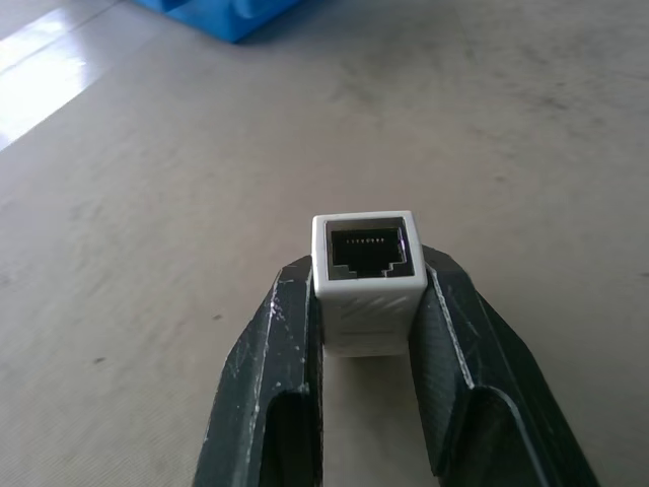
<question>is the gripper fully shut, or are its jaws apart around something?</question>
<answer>apart, holding something</answer>
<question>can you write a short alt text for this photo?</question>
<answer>a robot gripper holds a small white network coupler above a plain greyish-beige surface.</answer>
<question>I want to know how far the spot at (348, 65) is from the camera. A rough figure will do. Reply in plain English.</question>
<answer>That's 18 centimeters.</answer>
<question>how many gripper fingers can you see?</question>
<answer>there are two gripper fingers in view.</answer>
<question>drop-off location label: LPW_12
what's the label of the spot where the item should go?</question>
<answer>LPW_12</answer>
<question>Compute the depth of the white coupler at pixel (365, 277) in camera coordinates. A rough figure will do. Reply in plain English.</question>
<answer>7 centimeters from the camera.</answer>
